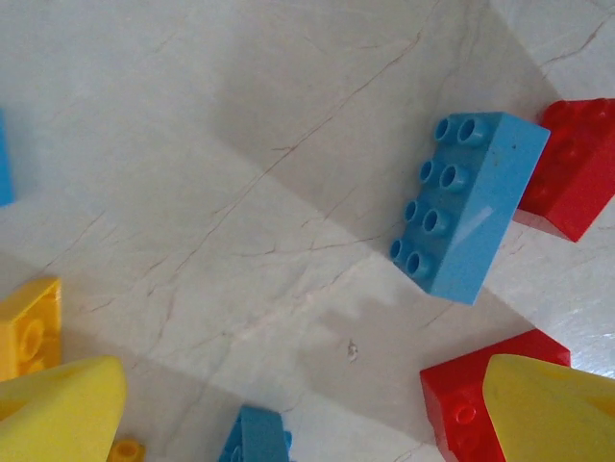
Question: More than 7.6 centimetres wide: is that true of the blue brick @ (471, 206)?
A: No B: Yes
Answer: A: No

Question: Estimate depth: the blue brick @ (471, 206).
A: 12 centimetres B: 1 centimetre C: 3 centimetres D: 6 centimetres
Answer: A: 12 centimetres

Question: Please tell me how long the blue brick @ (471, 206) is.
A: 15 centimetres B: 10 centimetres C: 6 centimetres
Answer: C: 6 centimetres

